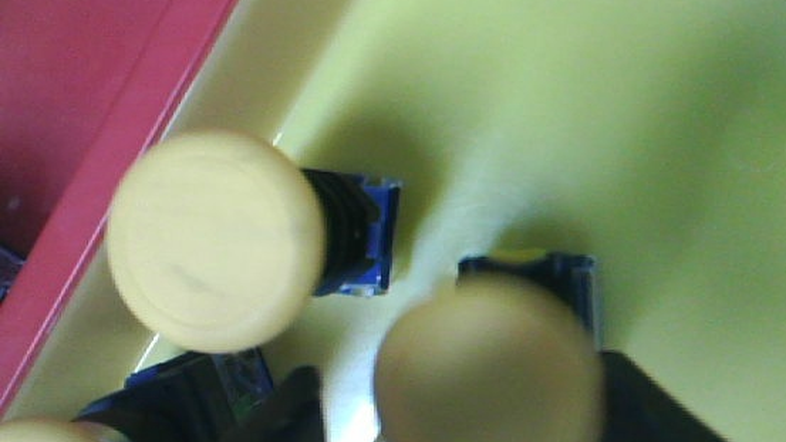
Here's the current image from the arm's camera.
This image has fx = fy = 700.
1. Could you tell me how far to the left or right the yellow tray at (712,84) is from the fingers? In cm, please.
6.3 cm to the right
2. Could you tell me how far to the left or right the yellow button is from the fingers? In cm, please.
0.3 cm to the right
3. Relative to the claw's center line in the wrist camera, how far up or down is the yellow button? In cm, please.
0.8 cm up
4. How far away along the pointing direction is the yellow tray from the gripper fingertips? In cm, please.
roughly 8.2 cm
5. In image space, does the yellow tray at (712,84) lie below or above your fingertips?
above
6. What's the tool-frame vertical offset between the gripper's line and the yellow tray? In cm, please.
4.1 cm up
